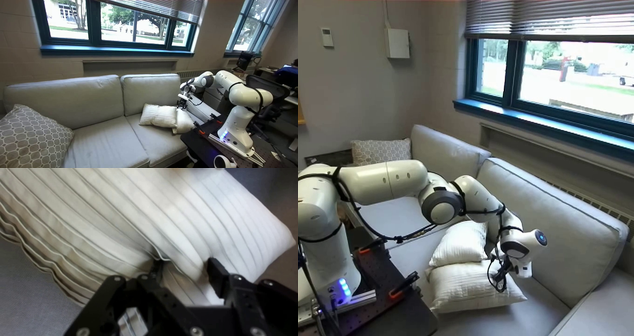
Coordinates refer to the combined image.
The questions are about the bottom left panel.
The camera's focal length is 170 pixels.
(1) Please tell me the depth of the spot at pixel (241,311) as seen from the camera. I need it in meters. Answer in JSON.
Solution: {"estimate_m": 0.082}
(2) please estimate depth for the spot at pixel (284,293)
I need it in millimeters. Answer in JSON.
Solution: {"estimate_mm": 104}
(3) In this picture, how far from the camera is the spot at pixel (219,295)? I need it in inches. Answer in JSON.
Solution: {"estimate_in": 5.3}
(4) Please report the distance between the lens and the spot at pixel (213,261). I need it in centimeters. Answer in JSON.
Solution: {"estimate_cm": 15.3}
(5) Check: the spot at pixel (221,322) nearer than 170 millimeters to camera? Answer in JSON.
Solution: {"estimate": true}
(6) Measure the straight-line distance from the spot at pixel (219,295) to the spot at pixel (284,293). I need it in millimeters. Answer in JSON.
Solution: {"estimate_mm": 43}
